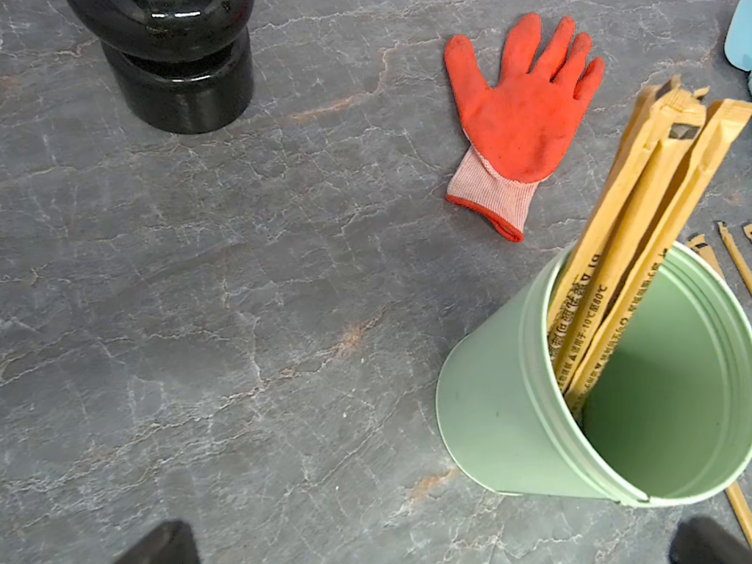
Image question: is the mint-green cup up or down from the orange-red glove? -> down
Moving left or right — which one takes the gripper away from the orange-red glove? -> left
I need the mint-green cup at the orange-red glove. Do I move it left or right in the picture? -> left
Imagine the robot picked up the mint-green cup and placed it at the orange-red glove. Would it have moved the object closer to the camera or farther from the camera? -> farther
